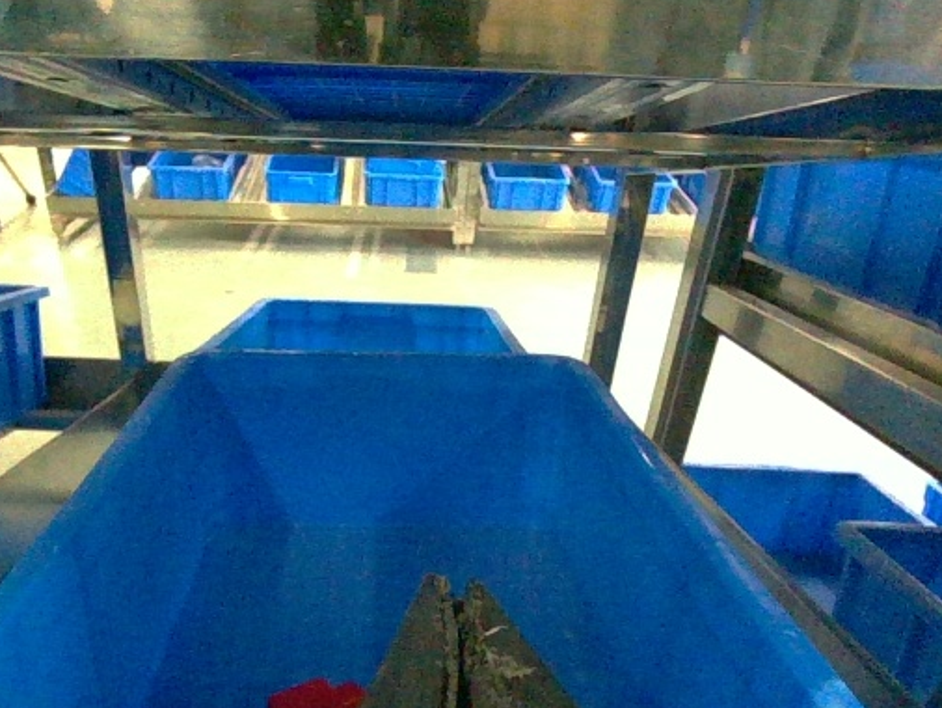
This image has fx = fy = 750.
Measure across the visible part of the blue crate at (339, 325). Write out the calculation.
Physical size ≈ 33.4 cm
Opposite edges: (230, 324), (507, 328)
Size in the image = √((507 − 230)² + (328 − 324)²) = 277 px
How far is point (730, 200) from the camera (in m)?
0.893
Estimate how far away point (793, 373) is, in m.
0.785
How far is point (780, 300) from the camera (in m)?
0.856
